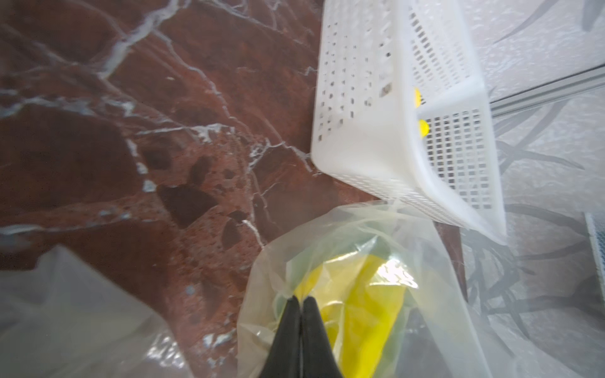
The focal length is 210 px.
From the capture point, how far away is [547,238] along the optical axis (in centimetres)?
50.1

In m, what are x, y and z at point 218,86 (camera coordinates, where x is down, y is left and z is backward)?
(-0.066, 0.058, -0.148)

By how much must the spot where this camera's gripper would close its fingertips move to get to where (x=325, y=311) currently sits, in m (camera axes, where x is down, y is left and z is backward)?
(0.019, -0.015, -0.032)

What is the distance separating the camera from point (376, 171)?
0.144 m

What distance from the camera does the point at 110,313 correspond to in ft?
0.323

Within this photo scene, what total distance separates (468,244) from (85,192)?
30.78 inches

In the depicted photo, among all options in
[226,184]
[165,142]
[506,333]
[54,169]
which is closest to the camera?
[54,169]

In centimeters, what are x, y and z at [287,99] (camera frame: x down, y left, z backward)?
(-7.5, 1.3, -19.1)

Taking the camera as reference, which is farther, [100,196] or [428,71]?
[428,71]

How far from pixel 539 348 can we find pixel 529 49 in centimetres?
61.8

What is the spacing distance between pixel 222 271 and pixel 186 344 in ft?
0.126

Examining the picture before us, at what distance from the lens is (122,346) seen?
10.0 cm

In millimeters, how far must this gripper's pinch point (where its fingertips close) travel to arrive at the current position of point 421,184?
78

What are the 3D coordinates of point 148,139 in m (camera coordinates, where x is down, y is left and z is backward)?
(-0.025, 0.084, -0.117)

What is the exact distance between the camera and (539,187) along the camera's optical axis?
519 mm

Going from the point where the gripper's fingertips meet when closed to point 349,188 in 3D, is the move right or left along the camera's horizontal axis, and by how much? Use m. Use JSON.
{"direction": "right", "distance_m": 0.054}

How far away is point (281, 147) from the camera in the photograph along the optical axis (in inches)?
7.07

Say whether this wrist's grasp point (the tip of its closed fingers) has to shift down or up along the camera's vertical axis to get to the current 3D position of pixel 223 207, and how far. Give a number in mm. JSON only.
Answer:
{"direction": "up", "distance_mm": 38}

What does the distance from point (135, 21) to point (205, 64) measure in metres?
0.039

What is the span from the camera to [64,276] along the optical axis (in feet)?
0.296

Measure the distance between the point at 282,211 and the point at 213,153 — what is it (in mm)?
66

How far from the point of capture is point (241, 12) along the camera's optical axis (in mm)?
169

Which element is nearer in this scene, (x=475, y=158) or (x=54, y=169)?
(x=54, y=169)

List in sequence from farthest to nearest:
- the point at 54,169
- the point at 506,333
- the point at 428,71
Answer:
1. the point at 506,333
2. the point at 428,71
3. the point at 54,169

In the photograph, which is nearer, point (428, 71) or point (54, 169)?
point (54, 169)

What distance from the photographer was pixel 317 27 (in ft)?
0.768

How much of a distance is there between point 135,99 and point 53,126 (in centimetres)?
3.5
